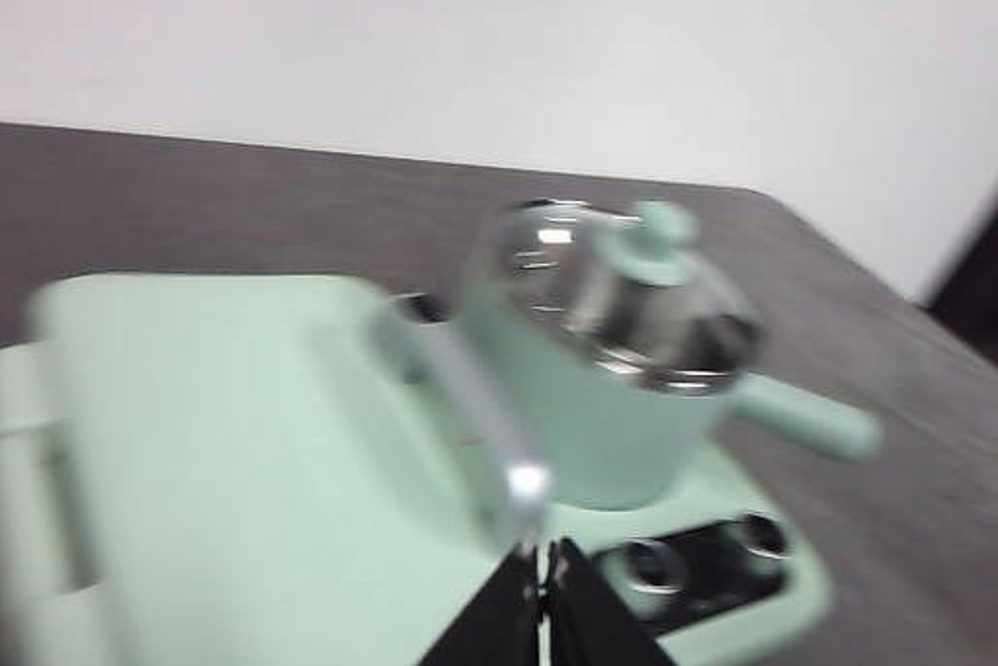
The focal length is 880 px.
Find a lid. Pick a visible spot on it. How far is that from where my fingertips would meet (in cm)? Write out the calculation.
Where the fingertips would meet: at (551, 569), depth ≈ 12.3 cm
Lid: at (622, 288), depth ≈ 44.1 cm
Ahead = object depth - fingertip depth = 44.1 - 12.3 = 31.8 cm
Right of the fingertips ≈ 3.8 cm
Down from the fingertips ≈ -6.4 cm
Distance = √(ahead² + right² + down²) = √(31.8² + 3.8² + (-6.4)²) = 32.7 cm
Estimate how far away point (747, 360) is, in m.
0.443
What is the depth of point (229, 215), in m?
0.646
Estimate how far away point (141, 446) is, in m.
0.334
